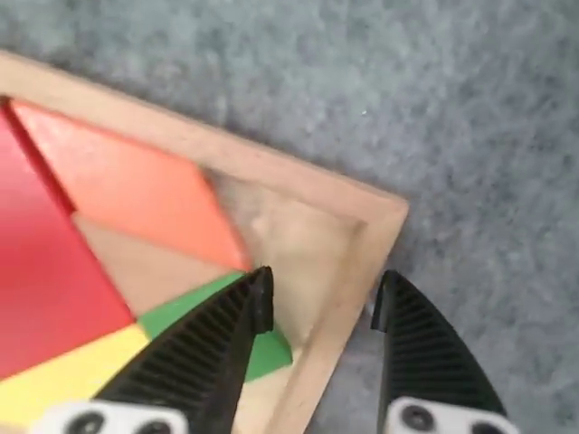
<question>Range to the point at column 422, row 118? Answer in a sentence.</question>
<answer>I'd say 12.2 cm.</answer>
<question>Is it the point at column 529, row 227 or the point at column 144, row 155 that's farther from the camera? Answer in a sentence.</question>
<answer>I think the point at column 529, row 227.</answer>
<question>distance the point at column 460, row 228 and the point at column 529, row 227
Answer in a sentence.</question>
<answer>They're about 2.3 cm apart.</answer>
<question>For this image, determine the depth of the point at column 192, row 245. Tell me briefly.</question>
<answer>Looks like 12.0 cm.</answer>
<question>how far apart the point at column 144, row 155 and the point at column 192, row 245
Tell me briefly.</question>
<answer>Approximately 2.9 cm.</answer>
